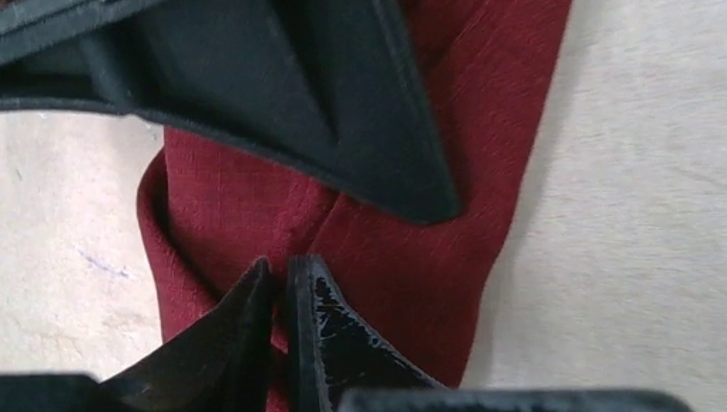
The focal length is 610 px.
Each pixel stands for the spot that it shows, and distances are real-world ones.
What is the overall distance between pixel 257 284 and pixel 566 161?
0.09 metres

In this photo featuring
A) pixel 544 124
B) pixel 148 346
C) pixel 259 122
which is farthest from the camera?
pixel 148 346

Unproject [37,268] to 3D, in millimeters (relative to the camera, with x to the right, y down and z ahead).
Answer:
(-136, 26, 245)

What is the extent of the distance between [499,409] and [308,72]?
0.344 feet

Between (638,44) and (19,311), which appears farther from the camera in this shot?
(19,311)

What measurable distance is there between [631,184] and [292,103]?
0.09 m

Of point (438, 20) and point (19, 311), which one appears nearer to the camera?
point (438, 20)

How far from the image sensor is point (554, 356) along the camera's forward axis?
6.49 inches

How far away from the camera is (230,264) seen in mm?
180

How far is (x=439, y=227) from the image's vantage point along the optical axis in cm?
16.1

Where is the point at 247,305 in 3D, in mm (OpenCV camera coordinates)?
(-21, 18, 110)

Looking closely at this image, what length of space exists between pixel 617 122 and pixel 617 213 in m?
0.02

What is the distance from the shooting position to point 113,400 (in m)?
0.04

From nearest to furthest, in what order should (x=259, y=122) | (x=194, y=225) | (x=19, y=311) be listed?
(x=259, y=122)
(x=194, y=225)
(x=19, y=311)

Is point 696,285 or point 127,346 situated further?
point 127,346

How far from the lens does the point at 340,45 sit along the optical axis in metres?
0.12

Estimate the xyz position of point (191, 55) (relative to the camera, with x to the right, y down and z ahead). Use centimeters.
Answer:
(-3.6, -3.2, 12.4)

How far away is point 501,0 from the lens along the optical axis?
14.4 centimetres

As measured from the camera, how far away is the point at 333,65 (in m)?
0.13

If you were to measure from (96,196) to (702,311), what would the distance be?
200mm

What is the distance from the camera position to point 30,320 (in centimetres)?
25.0

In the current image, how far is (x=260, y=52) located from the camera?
12.4 cm

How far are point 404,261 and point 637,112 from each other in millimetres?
68
